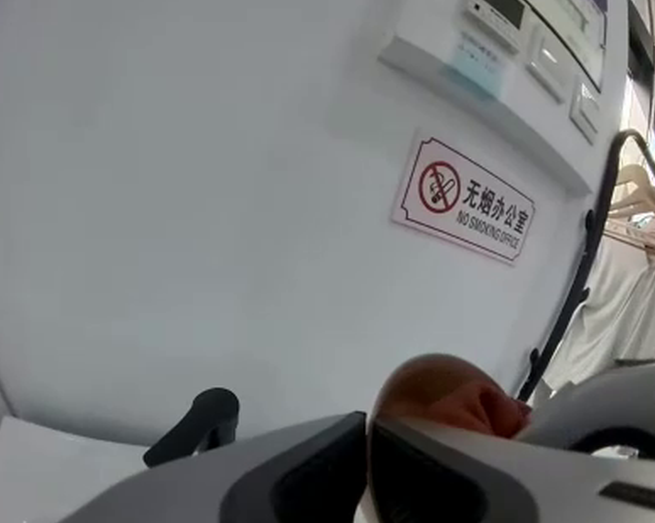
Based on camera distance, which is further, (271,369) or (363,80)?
(271,369)

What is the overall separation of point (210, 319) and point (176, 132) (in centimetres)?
20.1

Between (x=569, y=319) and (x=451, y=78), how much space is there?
48.0 cm

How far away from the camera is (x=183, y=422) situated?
17.5 cm

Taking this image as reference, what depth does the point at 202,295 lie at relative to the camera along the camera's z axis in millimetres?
274

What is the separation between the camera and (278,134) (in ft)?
0.832

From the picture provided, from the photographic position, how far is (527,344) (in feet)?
1.315

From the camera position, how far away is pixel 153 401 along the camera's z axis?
28.5 centimetres

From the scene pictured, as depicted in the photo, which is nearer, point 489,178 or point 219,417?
point 219,417

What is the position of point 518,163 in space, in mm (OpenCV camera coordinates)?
(286, -160, 321)

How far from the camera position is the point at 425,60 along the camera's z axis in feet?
0.740

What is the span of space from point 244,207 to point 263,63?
0.150 metres

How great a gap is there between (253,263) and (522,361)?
532 mm

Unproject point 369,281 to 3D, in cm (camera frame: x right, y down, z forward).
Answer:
(5.3, 2.5, 31.6)

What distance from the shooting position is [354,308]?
0.320 meters

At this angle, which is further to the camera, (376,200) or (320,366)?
(320,366)

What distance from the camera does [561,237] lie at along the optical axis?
14.03 inches

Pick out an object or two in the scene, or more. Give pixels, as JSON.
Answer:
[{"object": "brown bowl", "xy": [442, 388]}]
